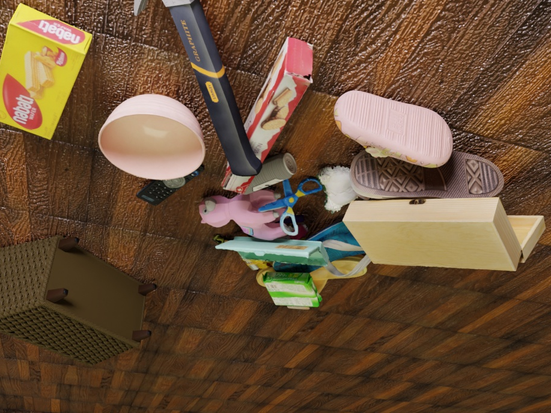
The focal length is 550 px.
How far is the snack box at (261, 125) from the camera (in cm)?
80.6
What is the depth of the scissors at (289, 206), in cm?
96.6
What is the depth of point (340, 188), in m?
0.941
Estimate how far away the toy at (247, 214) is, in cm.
102.3
